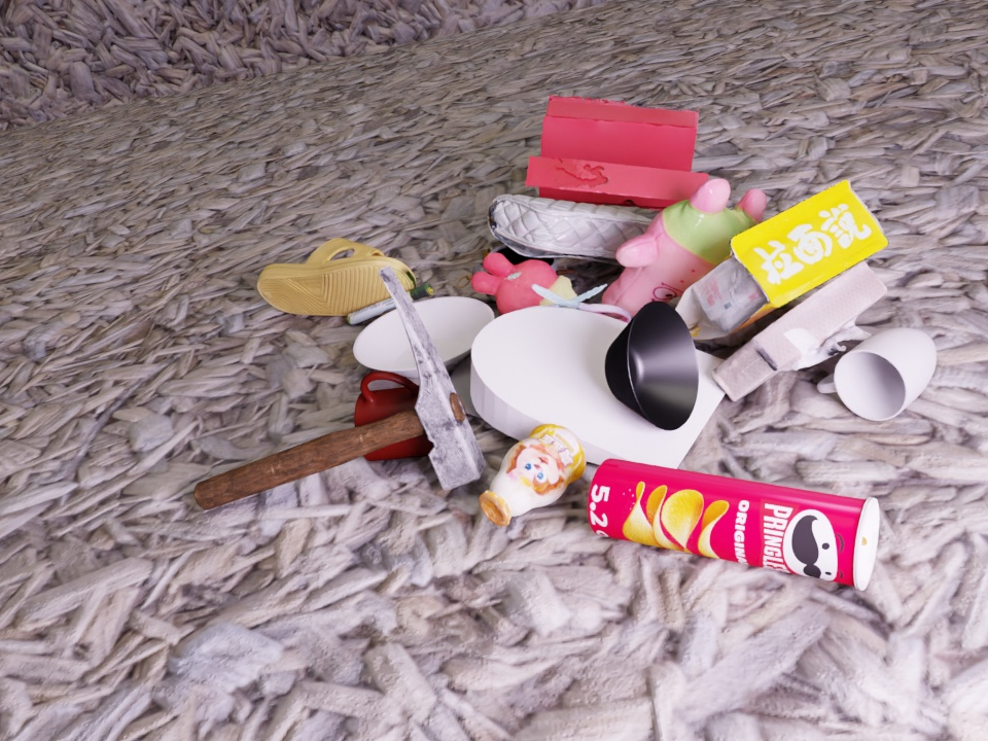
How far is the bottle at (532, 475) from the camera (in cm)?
86.3
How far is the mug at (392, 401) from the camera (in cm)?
96.4
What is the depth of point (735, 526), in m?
0.725
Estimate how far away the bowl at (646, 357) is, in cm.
91.1
